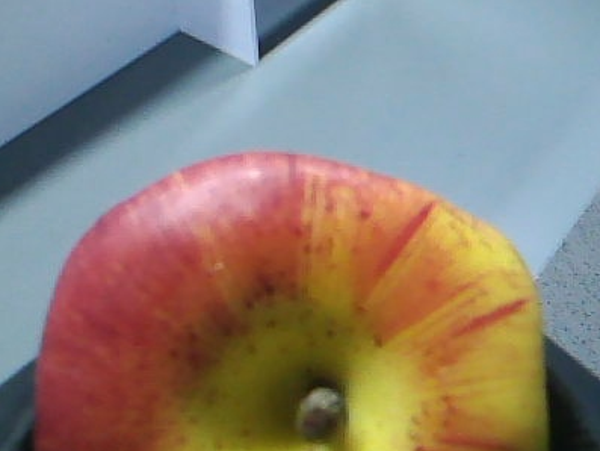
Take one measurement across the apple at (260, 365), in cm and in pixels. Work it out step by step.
Actual size: about 6.4 cm
Edge pixels: (38, 365), (544, 365)
Size in the image = 544 - 38 = 506 px
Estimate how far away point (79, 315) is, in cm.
9.1
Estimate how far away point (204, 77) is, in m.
1.965
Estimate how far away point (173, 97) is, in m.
1.916
